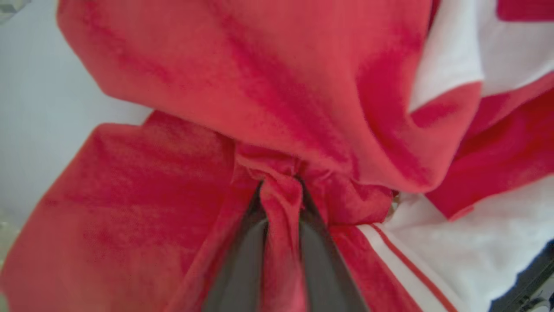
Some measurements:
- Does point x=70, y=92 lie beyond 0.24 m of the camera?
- no
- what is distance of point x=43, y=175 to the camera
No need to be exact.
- Close to 0.11 m.
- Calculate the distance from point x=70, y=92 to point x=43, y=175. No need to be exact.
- It comes to 0.05 m.
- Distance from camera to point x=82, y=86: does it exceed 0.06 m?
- yes
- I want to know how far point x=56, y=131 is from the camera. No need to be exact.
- Estimated at 0.11 m.
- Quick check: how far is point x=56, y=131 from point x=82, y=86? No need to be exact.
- Estimated: 0.03 m.
